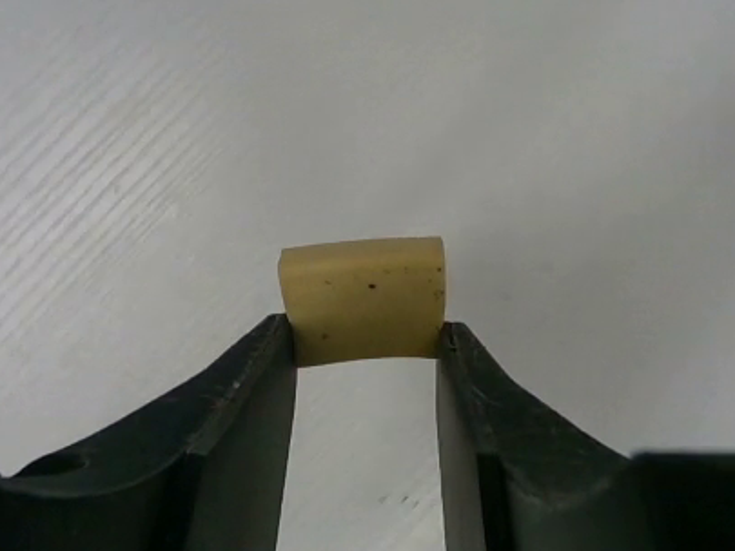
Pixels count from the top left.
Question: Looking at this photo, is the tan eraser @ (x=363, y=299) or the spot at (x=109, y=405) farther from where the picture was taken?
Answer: spot at (x=109, y=405)

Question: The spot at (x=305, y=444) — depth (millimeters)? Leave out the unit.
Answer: 249

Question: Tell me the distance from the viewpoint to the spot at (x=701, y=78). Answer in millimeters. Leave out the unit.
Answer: 249

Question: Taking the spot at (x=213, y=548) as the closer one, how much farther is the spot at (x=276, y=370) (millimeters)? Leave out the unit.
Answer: 40

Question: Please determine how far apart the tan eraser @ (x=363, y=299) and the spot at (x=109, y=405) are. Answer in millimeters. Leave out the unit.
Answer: 143

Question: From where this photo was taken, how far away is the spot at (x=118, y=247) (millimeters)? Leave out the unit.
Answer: 241

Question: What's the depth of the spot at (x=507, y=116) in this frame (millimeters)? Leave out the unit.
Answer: 246

